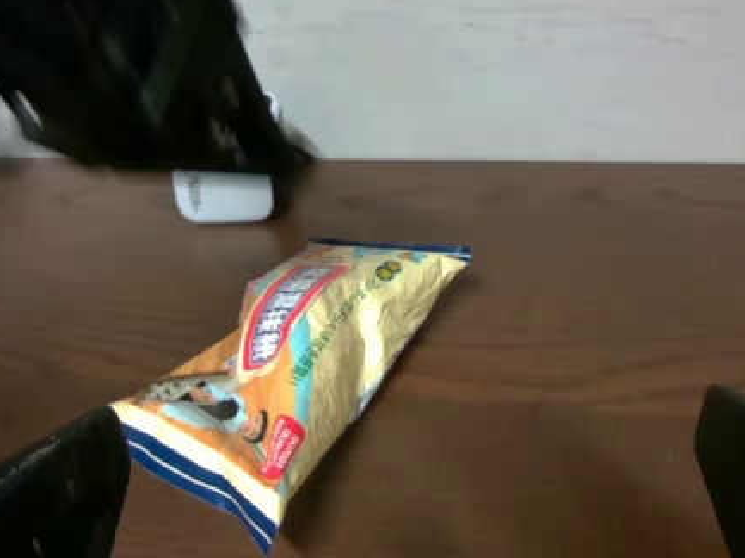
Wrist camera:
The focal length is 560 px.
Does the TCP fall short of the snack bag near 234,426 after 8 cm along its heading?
Yes.
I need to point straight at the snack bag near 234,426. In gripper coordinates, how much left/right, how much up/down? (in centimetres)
left by 6.9; down by 9.3
